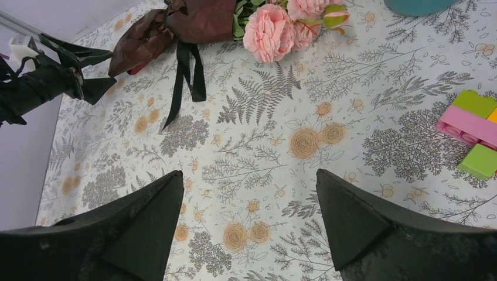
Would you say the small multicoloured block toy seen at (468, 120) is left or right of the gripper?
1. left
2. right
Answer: 2. right
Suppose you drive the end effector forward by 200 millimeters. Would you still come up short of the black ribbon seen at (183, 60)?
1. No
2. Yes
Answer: 2. Yes
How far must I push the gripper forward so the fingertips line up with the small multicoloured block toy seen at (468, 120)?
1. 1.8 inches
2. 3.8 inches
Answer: 2. 3.8 inches
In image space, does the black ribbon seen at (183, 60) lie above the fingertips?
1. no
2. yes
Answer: 2. yes
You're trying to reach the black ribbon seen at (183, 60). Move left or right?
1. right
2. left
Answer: 2. left
